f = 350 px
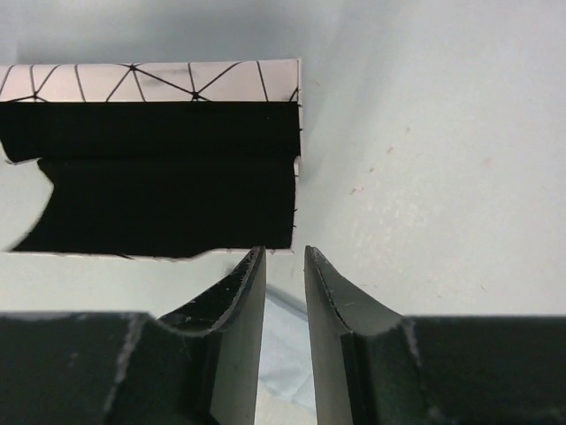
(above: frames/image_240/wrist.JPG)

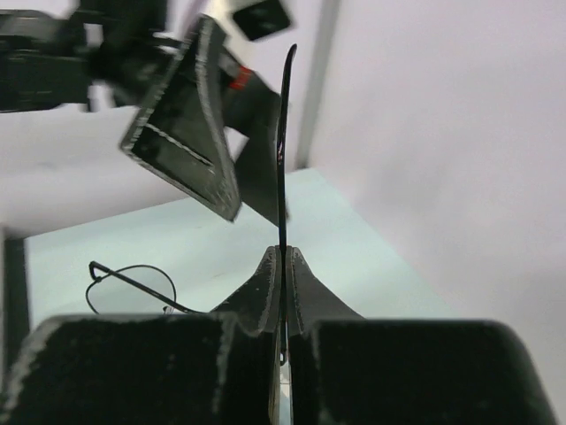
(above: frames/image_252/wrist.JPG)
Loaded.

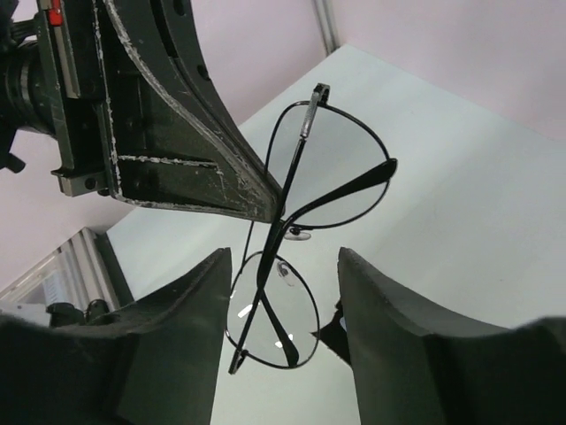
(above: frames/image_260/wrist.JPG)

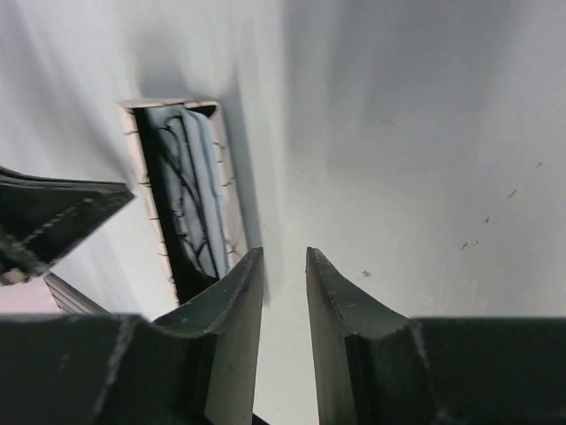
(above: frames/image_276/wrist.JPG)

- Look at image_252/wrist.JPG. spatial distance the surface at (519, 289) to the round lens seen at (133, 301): 655 mm
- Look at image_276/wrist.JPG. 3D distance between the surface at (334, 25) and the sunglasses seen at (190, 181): 140 mm
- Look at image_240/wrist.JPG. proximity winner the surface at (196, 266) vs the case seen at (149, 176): the case seen at (149, 176)
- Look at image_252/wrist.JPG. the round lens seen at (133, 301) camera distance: 620 mm
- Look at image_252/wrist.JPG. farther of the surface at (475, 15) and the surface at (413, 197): the surface at (413, 197)
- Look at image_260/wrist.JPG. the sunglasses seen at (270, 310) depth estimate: 161 mm
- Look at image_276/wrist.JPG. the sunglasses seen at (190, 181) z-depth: 238 mm
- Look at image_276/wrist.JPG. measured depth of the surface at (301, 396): 297 mm
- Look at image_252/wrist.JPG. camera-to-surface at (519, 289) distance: 547 mm
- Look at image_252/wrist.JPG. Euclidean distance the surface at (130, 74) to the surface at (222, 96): 72 mm
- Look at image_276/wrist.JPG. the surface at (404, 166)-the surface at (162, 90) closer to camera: the surface at (404, 166)
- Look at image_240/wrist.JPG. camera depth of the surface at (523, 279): 211 mm
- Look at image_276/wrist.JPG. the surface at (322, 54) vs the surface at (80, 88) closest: the surface at (322, 54)
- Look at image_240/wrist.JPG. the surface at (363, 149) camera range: 201 mm
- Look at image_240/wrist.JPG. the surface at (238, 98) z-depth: 176 mm
